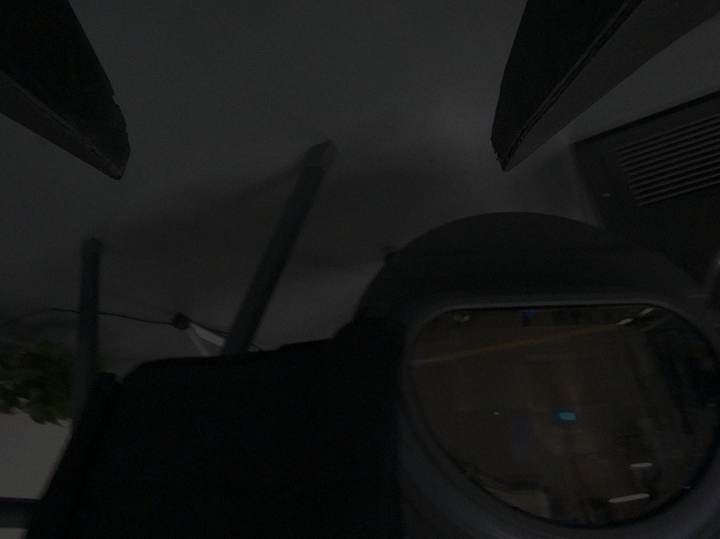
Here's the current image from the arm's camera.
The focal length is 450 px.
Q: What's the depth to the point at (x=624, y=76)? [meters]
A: roughly 0.069 meters
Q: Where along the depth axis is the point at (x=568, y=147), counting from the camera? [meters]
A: roughly 0.905 meters
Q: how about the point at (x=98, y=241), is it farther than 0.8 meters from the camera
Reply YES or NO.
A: YES
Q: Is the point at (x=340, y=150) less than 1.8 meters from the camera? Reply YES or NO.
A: YES
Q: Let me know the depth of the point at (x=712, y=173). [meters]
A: roughly 0.733 meters
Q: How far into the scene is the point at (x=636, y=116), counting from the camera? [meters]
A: roughly 0.803 meters
